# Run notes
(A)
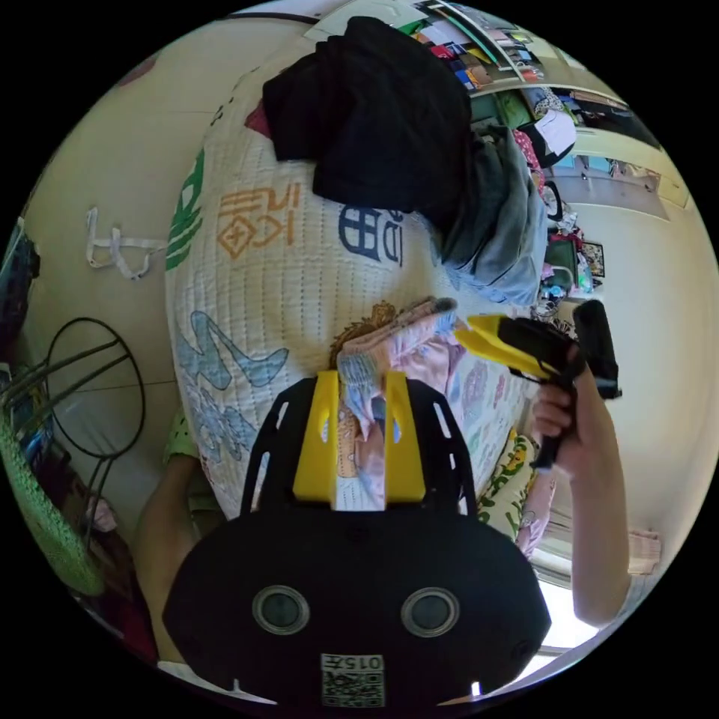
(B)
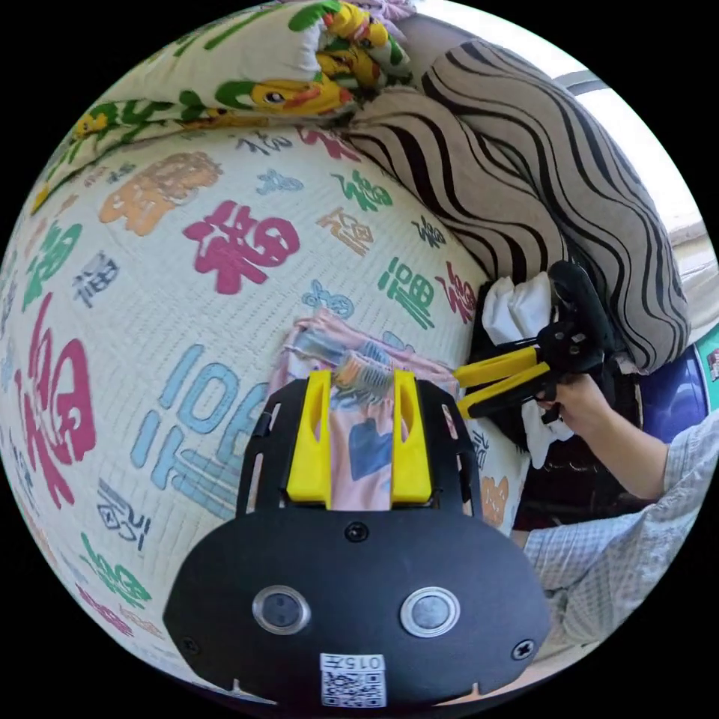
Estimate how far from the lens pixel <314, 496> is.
~61 mm.

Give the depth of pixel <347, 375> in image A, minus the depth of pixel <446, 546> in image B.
99 mm.

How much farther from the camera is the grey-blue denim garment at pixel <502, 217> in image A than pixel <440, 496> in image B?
81 mm.

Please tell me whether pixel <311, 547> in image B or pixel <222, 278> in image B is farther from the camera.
Pixel <222, 278> in image B.

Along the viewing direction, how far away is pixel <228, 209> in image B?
~107 mm.

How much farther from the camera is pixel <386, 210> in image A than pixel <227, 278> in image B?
38 mm.

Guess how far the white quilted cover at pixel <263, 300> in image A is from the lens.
~113 mm.

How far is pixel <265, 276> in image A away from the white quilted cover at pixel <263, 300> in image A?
~15 mm.

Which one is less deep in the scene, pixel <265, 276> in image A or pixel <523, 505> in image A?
Pixel <265, 276> in image A.

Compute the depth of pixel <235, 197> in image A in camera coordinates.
~93 mm.

